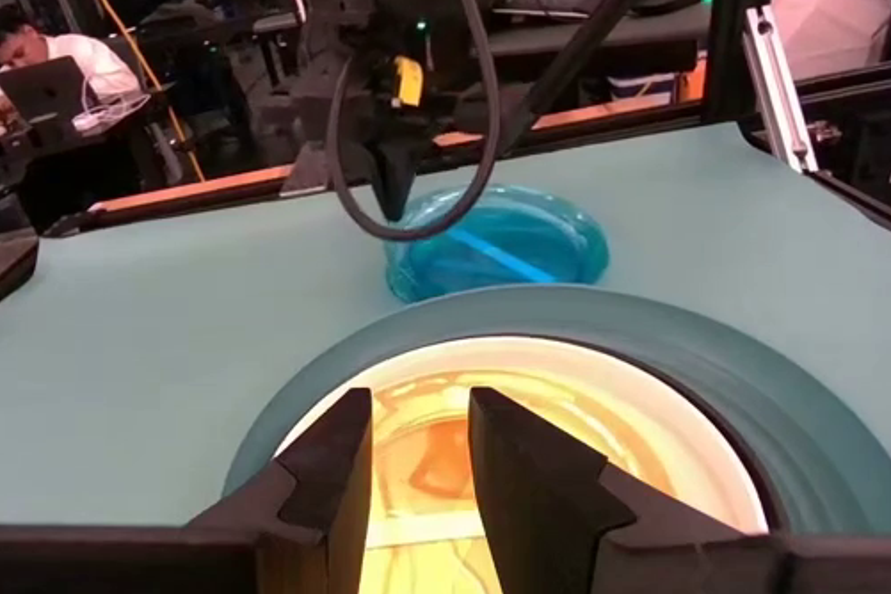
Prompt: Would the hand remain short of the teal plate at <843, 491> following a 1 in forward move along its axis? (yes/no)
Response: yes

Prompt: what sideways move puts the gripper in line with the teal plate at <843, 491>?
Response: right: 6.5 in

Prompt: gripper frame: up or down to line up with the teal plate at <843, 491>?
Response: down

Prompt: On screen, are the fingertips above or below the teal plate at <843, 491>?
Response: above

